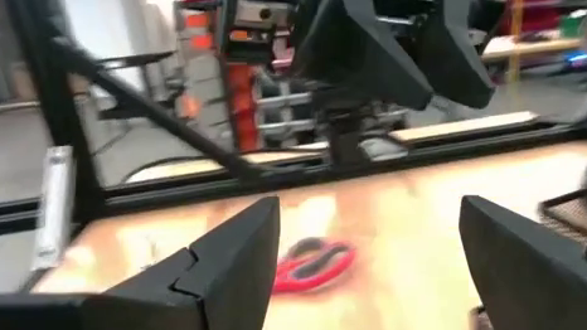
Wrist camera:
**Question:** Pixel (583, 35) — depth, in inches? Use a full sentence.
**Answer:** The estimated depth of pixel (583, 35) from the camera is 11.9 in.

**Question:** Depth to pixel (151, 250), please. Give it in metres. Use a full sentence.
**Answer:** Measured from the camera, pixel (151, 250) is 0.478 m away.

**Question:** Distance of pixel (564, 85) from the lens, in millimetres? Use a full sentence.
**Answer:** In camera coordinates, pixel (564, 85) has a depth of 3380 mm.

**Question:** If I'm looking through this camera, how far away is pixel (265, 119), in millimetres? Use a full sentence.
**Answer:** The camera is separated from pixel (265, 119) by 2221 mm.

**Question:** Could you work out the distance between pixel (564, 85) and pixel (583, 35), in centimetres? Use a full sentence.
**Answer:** distance from pixel (564, 85) to pixel (583, 35) is roughly 383.1 cm

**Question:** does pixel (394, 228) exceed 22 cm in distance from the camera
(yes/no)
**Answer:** yes

